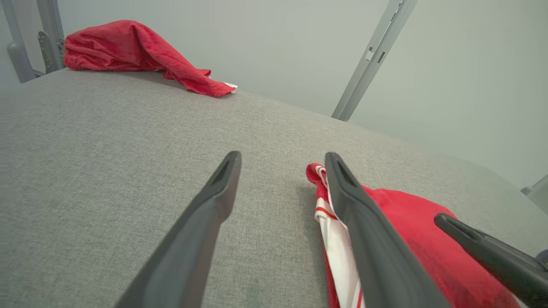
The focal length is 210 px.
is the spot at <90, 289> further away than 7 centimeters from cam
Yes.
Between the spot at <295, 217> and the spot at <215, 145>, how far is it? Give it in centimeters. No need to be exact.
13
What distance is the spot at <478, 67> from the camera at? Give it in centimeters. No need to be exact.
65
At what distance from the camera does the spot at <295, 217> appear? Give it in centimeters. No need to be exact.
22
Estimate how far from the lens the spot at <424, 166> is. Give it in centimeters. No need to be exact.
40
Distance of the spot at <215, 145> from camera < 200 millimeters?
No.
